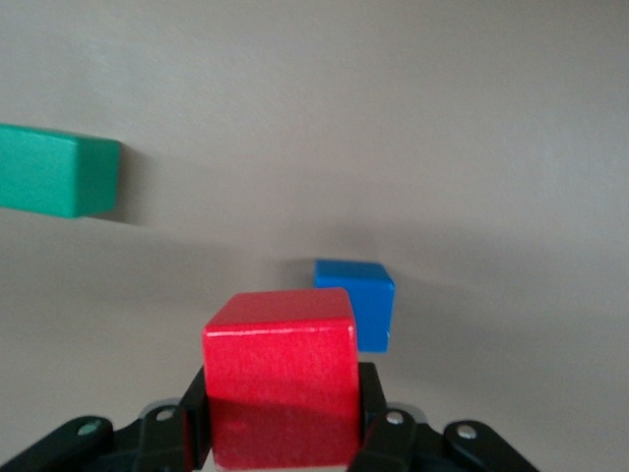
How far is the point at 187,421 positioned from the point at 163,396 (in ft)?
0.74

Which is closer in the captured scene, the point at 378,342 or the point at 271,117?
the point at 378,342

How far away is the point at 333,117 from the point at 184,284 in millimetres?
164

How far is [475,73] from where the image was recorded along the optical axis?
26.6 centimetres

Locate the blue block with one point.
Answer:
[357,302]

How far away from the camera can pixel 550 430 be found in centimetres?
31.8

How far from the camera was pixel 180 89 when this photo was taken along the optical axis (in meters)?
0.27

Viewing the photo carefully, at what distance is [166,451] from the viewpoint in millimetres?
97

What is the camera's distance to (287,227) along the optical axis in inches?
11.30

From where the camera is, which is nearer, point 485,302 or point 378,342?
point 378,342

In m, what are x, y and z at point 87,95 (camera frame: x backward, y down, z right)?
(-0.270, -0.097, -0.155)

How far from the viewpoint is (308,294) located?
16.5cm

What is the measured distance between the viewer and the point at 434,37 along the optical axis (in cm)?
26.2

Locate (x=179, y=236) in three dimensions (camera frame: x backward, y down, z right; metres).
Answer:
(-0.289, 0.000, -0.099)

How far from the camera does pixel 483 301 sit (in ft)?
0.97

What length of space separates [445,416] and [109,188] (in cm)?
30.9

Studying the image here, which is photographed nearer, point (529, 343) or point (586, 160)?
point (586, 160)

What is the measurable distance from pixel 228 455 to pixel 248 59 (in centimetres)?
23.6

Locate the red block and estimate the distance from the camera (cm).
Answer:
[281,375], 12.6 cm
